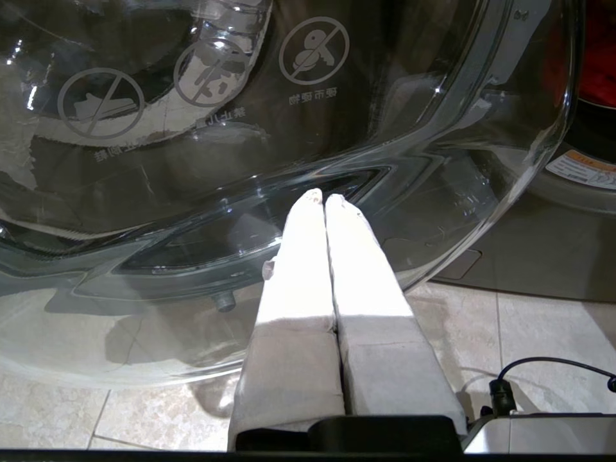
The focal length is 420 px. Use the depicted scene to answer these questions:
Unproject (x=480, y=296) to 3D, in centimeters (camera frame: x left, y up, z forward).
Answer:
(-32.6, -12.4, 80.9)

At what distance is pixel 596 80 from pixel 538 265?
289mm

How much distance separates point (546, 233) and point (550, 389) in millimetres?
290

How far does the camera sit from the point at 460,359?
2.443ft

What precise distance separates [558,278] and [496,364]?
181 mm

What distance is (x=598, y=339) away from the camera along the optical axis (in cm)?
78.2

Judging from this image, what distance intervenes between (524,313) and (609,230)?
24.3 centimetres

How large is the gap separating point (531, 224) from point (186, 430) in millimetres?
639

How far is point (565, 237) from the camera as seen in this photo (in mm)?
635

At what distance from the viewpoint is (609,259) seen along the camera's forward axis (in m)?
0.673

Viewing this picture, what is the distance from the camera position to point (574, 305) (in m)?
0.813

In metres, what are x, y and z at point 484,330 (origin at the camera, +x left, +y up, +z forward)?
(-0.320, -0.181, 0.775)

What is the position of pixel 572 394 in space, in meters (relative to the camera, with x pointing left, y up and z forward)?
(-0.446, -0.277, 0.724)

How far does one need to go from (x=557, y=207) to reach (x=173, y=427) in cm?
68.6

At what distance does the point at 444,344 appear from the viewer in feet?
2.485

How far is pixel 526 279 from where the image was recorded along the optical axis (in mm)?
748

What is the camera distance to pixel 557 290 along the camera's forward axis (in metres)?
0.770

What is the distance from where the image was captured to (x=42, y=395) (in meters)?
0.718
